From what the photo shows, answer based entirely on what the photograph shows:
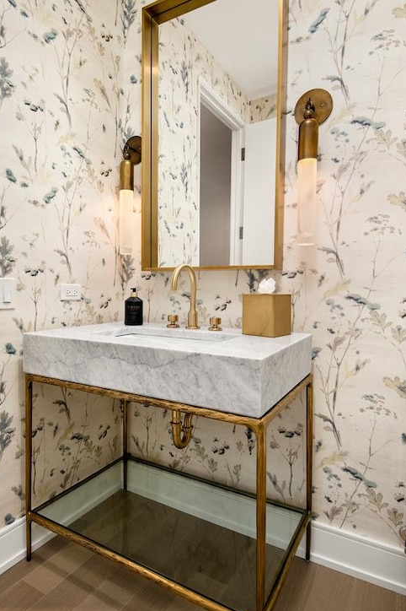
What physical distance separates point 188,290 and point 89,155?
729 millimetres

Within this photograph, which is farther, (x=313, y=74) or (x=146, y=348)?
(x=313, y=74)

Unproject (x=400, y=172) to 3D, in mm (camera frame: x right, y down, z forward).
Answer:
(643, -435, 1305)

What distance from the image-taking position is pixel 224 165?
5.16 ft

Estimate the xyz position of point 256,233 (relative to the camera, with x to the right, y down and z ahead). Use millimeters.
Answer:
(205, -280, 1519)

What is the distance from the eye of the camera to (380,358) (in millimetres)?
1366

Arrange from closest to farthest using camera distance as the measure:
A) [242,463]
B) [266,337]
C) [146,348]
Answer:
[146,348]
[266,337]
[242,463]

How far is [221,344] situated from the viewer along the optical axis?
121 cm

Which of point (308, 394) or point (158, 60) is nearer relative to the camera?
point (308, 394)

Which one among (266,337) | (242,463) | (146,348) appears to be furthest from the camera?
(242,463)

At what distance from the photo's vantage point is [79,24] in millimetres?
1575

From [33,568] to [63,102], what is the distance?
176 centimetres

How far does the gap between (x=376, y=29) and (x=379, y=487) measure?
1539mm

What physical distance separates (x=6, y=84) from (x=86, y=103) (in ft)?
1.30

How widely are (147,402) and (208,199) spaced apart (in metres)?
0.89

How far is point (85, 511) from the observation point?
1.61 metres

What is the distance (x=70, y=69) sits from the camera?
1.54m

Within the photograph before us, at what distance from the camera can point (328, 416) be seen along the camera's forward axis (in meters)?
1.46

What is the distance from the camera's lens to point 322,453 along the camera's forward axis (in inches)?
58.0

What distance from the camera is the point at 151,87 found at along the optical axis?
1.75 metres

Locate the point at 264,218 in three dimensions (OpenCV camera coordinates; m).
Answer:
(0.23, -0.33, 1.50)

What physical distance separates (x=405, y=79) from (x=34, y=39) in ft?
4.26
